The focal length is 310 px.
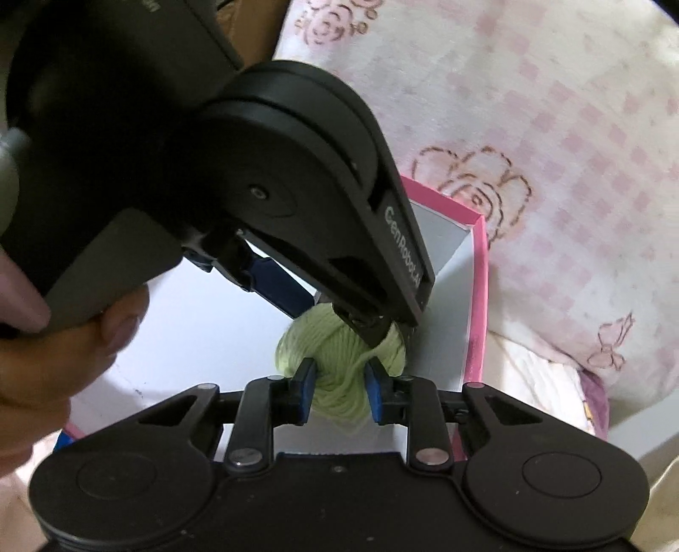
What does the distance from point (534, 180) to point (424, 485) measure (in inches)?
10.03

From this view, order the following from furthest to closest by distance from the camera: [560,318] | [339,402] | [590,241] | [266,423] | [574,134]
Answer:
[560,318] → [590,241] → [574,134] → [339,402] → [266,423]

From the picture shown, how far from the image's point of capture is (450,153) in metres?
0.222

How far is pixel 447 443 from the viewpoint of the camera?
6.1 centimetres

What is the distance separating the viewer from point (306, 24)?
0.662 feet

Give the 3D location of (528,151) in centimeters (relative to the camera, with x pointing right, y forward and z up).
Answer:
(15.2, 19.8, 11.4)

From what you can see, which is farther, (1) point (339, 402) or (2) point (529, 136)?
(2) point (529, 136)

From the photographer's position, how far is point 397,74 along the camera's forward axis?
19.1 cm

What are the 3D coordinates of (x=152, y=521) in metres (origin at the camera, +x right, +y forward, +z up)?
(-0.029, 0.034, -0.036)

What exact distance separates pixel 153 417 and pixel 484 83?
26.8 cm

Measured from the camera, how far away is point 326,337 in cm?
13.8

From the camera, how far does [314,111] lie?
55 millimetres

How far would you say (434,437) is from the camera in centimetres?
6.4

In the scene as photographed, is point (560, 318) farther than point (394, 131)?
Yes

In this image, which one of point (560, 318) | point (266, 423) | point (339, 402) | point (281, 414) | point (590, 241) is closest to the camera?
point (266, 423)

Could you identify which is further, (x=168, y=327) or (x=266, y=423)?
(x=168, y=327)

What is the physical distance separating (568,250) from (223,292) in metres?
0.302

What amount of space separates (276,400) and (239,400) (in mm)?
12

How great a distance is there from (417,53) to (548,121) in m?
0.112

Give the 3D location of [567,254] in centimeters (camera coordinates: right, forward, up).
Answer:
(21.1, 23.1, 3.8)

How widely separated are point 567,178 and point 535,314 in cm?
14.1

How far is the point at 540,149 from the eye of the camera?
193mm

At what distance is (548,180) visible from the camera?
206mm
